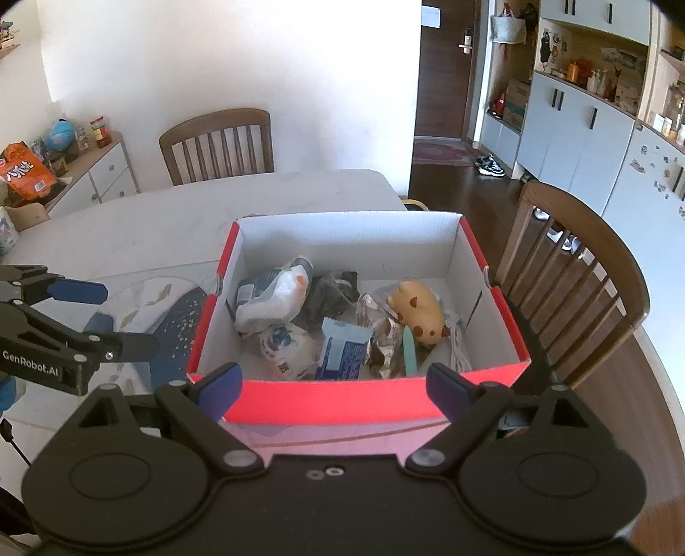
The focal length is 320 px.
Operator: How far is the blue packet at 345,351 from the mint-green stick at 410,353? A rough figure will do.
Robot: ~3 inches
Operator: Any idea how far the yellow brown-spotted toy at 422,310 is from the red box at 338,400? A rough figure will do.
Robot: About 5 inches apart.
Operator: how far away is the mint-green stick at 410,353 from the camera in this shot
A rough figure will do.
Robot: 13 inches.
